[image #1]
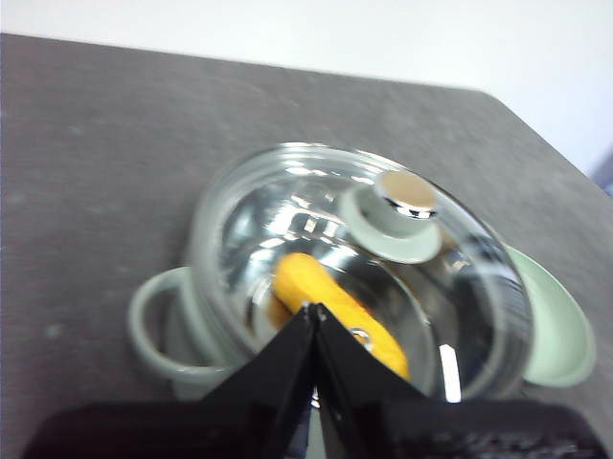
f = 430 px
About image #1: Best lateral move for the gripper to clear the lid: left.
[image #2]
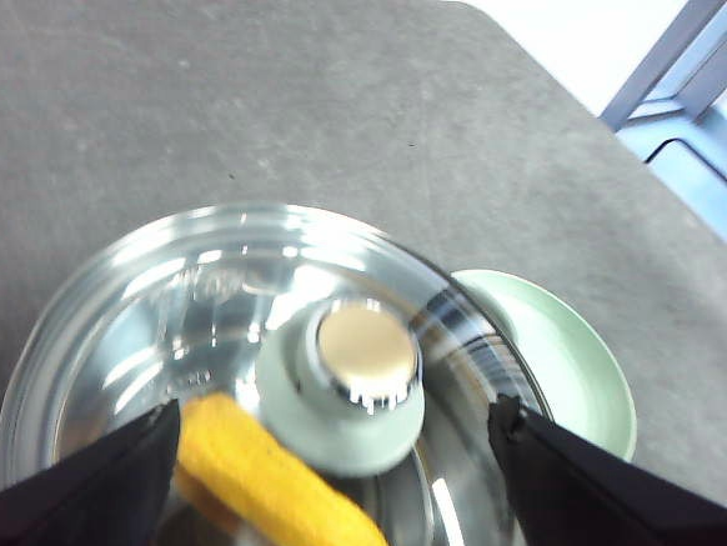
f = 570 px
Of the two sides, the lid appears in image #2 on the left.
